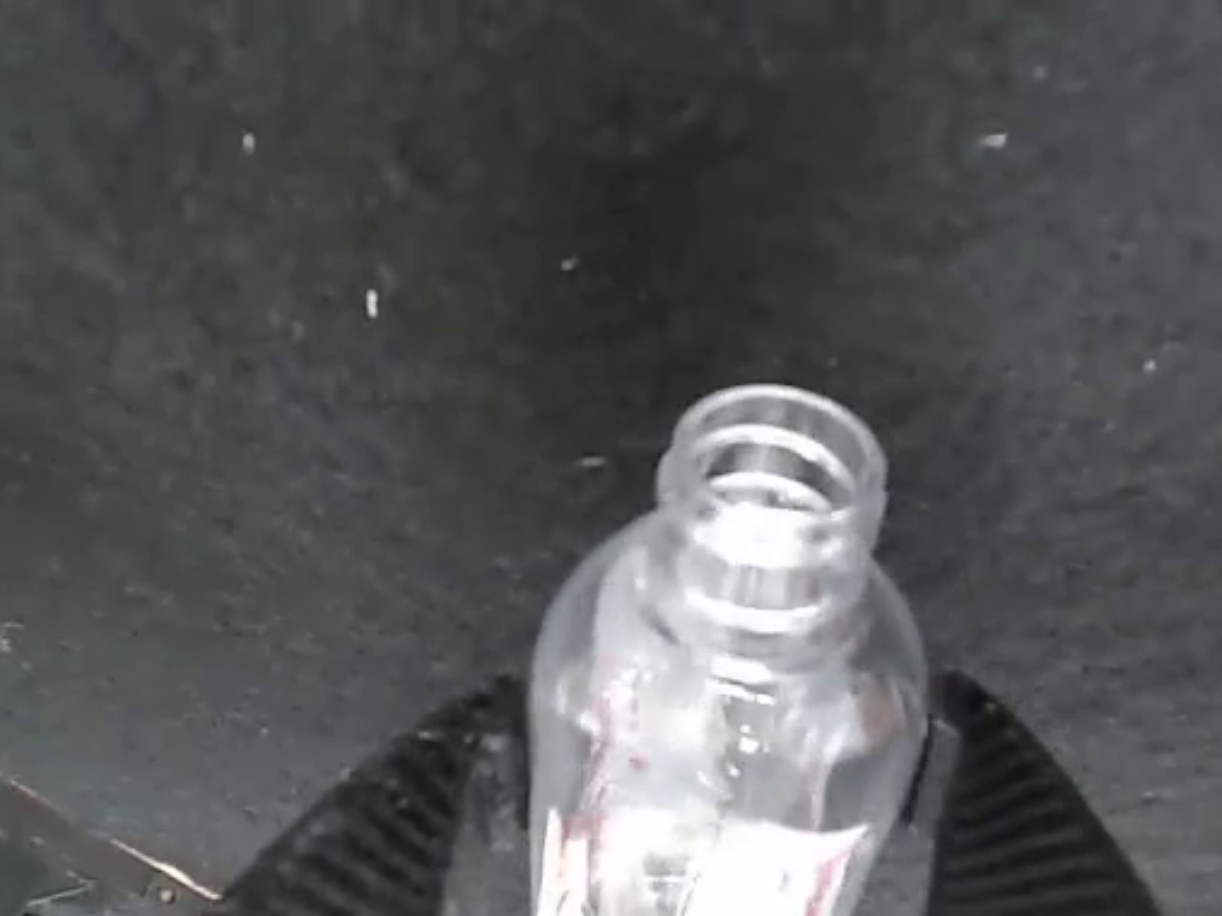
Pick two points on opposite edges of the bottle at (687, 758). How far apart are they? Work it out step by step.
Physical size ~ 4.1 cm
Edge pixels: (533, 758), (917, 758)
Size in pixels = 917 - 533 = 384 px
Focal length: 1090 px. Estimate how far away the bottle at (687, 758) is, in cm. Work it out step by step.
Depth = focal length * physical size / size in pixels = 1090 * 4.1 / 384 = 11.6 cm
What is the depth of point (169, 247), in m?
0.109
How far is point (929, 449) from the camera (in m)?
0.114
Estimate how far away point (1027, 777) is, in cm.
11.1
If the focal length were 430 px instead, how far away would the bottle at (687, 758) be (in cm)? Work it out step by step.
Depth = focal length * physical size / size in pixels = 430 * 4.1 / 384 = 4.6 cm
